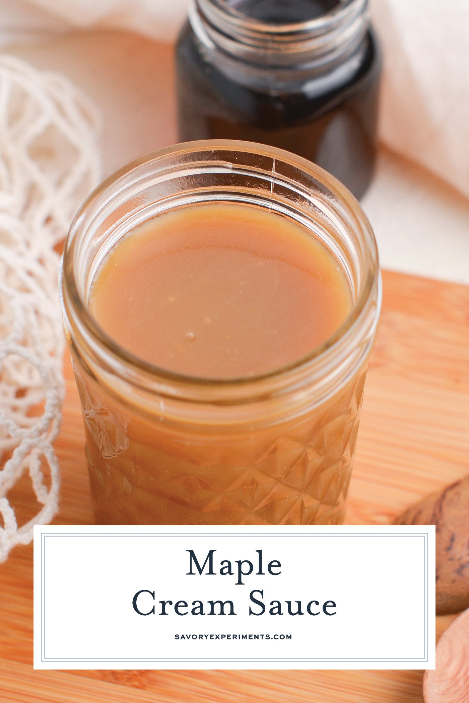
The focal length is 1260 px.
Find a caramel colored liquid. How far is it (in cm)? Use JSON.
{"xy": [219, 334], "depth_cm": 28.3}
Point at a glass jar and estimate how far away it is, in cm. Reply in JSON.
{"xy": [219, 419], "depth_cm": 26.6}
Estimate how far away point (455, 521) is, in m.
0.329
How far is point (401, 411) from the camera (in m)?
0.357
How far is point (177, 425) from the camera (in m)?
0.270
